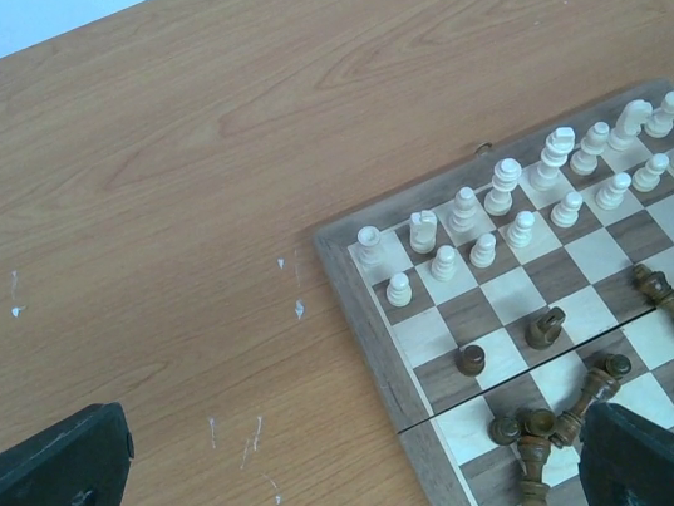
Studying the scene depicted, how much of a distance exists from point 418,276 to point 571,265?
96 mm

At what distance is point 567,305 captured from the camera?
29.3 cm

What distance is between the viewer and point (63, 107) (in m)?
0.458

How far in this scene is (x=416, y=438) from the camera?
0.275 m

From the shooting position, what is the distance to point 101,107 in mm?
452

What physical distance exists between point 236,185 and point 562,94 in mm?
273

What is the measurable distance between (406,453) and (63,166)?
0.366 m

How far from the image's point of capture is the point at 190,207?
1.288ft

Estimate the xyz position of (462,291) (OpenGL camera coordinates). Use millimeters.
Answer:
(79, -25, -307)

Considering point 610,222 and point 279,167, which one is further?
point 279,167

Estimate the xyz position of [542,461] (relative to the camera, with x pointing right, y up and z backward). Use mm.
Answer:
(107, -108, -249)

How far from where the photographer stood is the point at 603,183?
0.325 meters

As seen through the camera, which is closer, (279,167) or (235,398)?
(235,398)

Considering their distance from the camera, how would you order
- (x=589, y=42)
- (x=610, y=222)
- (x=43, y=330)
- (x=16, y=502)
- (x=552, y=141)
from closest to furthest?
(x=16, y=502) < (x=552, y=141) < (x=610, y=222) < (x=43, y=330) < (x=589, y=42)

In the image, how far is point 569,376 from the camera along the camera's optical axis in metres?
0.277

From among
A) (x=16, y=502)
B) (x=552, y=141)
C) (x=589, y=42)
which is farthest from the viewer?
(x=589, y=42)

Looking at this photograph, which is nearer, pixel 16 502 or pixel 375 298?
pixel 16 502

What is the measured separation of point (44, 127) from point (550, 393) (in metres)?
0.468

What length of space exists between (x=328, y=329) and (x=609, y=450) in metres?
0.260

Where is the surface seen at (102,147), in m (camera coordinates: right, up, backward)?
(-0.204, 0.092, -0.431)

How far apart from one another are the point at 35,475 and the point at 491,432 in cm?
24.5

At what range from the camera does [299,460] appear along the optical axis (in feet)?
0.996

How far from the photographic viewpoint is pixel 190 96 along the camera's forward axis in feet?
1.452
